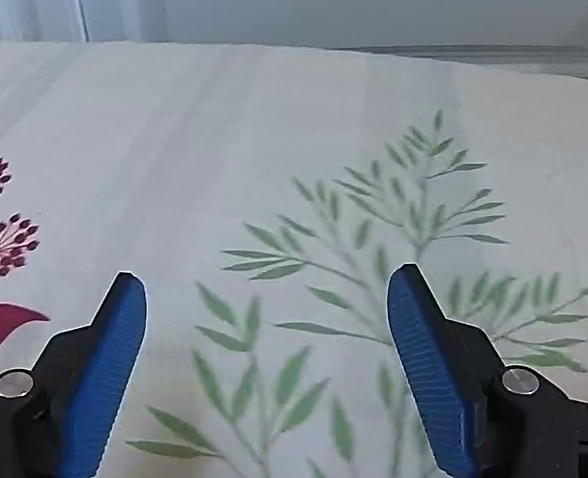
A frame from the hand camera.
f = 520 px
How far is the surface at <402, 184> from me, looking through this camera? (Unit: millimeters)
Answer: About 261 mm from the camera.
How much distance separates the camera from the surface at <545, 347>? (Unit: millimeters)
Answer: The depth is 190 mm.
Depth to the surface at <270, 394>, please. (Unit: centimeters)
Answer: 18.0 cm from the camera.
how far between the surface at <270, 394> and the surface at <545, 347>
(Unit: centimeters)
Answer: Looks like 11.1 cm.
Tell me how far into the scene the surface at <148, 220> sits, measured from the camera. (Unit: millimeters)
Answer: Maybe 241 mm.
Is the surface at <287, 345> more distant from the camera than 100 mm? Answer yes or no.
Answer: Yes.
